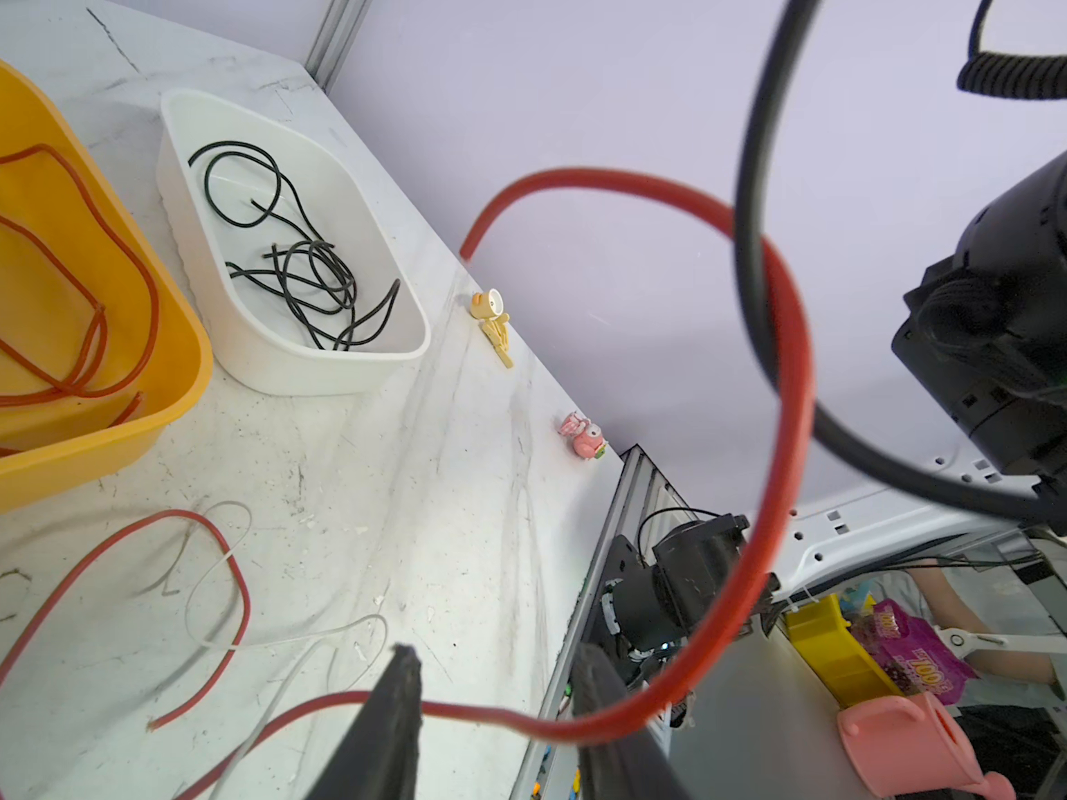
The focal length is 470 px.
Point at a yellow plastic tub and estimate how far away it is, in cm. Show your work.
Location: (827, 647)
Opposite edges: (816, 673), (860, 644)
Span in the image = √((860 - 816)² + (673 - 644)²) = 53 px
Physical span ≈ 7.6 cm
Distance = focal length × physical span / span in the image = 470 × 7.6 / 53 = 67.4 cm
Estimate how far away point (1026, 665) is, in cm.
106.1
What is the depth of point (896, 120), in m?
0.492
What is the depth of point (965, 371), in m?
0.190
